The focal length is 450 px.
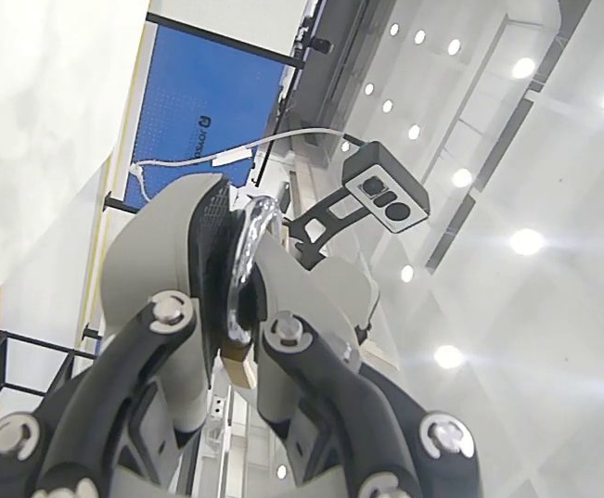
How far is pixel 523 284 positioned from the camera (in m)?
6.03

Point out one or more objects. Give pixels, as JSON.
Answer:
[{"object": "silver shackle", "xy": [253, 235]}]

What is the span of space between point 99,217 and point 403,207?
3.65m

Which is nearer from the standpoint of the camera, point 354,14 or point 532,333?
point 532,333

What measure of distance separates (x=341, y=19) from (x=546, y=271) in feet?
19.95

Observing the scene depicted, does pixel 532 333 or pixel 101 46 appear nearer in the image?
pixel 101 46

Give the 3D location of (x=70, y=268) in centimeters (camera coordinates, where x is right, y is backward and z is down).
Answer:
(-174.0, -316.7, 15.5)

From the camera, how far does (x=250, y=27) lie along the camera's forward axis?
286.0 cm

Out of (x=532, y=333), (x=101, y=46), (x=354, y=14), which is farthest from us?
(x=354, y=14)

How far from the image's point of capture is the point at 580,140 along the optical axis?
5588 millimetres

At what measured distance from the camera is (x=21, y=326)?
8.124 ft

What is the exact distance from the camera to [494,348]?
20.711 ft

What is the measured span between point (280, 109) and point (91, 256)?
201.9cm

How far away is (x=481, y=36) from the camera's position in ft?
22.91

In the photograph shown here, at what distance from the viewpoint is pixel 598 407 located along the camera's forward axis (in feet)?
17.04

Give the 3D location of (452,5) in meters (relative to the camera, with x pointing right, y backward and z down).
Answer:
(2.564, -7.580, -4.144)

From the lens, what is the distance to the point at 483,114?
268.35 inches

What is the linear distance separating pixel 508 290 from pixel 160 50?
528.2 centimetres
